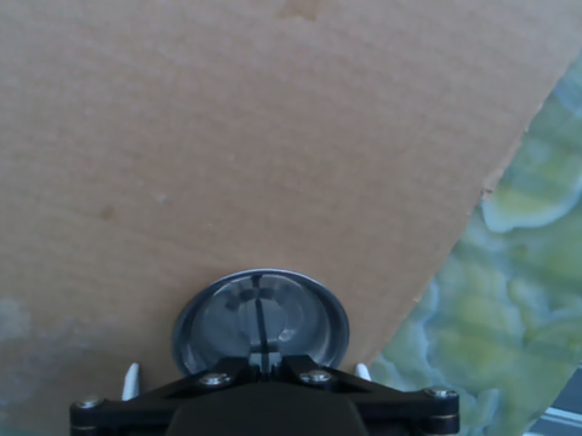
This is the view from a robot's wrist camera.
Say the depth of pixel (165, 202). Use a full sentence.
The camera's distance to pixel (165, 202) comes out to 8.4 inches.

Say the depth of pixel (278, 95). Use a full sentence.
The camera's distance to pixel (278, 95) comes out to 7.8 inches.

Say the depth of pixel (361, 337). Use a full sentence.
The camera's distance to pixel (361, 337) comes out to 10.3 inches.

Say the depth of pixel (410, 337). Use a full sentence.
The camera's distance to pixel (410, 337) comes out to 10.7 inches.

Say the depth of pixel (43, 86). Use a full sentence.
The camera's distance to pixel (43, 86) comes out to 7.4 inches.

